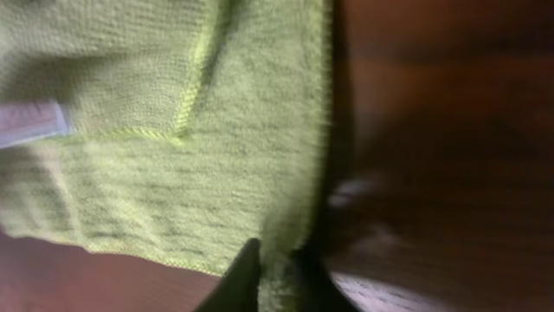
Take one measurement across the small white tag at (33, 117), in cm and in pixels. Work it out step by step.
True span ~ 2.0 cm
Edge pixels: (33, 103), (34, 139)
Span in the image = sqrt((34 - 33)**2 + (139 - 103)**2) = 36 px
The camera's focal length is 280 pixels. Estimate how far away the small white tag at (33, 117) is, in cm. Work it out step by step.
Distance = focal length * true span / span in the image = 280 * 2.0 / 36 = 15.6 cm
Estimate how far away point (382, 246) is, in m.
0.08
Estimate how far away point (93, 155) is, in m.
0.14
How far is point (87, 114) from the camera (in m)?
0.13
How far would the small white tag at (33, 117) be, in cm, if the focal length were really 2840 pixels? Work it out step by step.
Distance = focal length * true span / span in the image = 2840 * 2.0 / 36 = 157.8 cm
